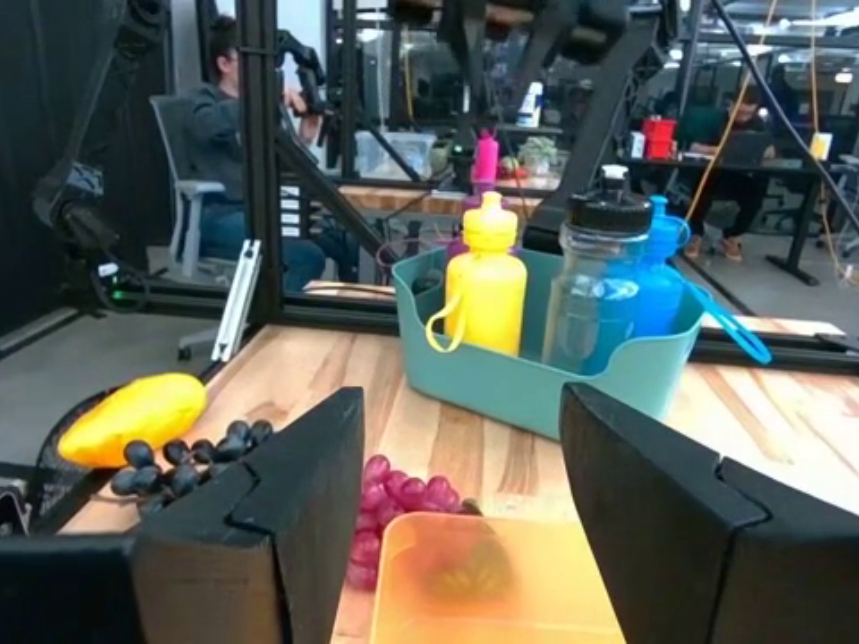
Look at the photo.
- the orange container located at [471, 576] up/down offset (gripper frame): down by 18.9 centimeters
- remaining stroke from the jaw tips to the orange container located at [471, 576]: 15.2 centimeters
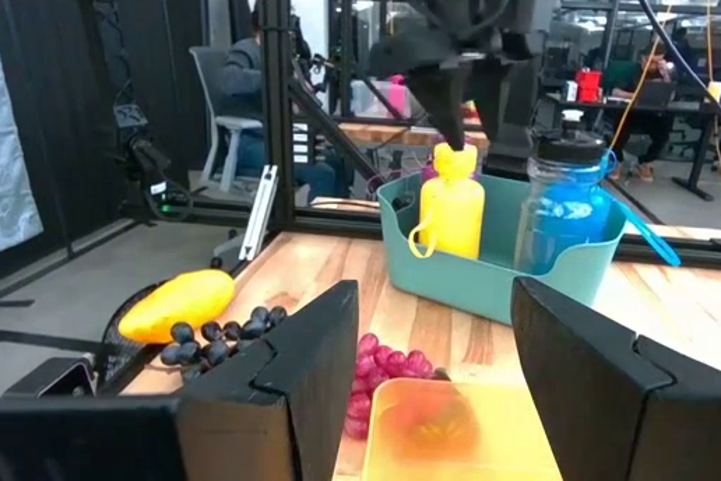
- remaining stroke from the jaw tips to the yellow bottle: 37.6 centimeters
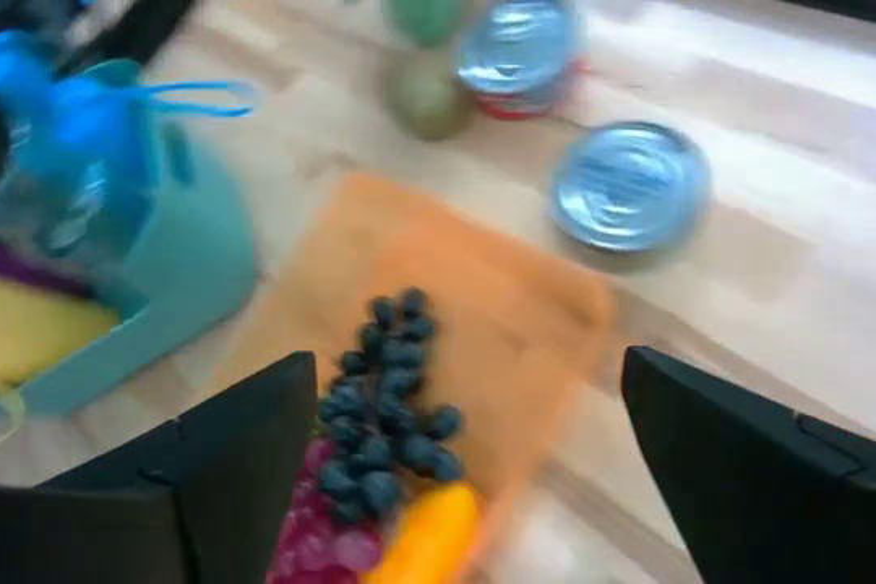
- remaining stroke from the jaw tips to the orange container located at [484, 325]: 21.3 centimeters
